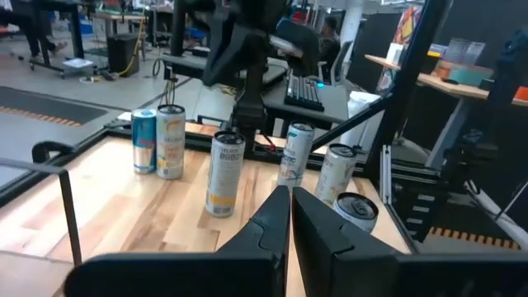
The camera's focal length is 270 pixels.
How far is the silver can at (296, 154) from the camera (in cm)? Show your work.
Actual size ≈ 5.2 cm
Edges: (284, 152), (307, 157)
Size in pixels = sqrt((307 - 284)^2 + (157 - 152)^2) = 24 px
Depth = focal length * actual size / size in pixels = 270 * 5.2 / 24 = 58.5 cm
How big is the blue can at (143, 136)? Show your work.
Actual size ≈ 13.8 cm
Edges: (143, 110), (143, 173)
Size in pixels = 173 - 110 = 63 px
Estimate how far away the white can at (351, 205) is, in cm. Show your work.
Actual size ≈ 5.4 cm
Edges: (337, 196), (375, 221)
Size in pixels = sqrt((375 - 337)^2 + (221 - 196)^2) = 45 px
Depth = focal length * actual size / size in pixels = 270 * 5.4 / 45 = 32.4 cm
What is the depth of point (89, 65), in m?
3.604
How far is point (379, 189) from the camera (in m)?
0.683
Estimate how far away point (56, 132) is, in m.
2.229
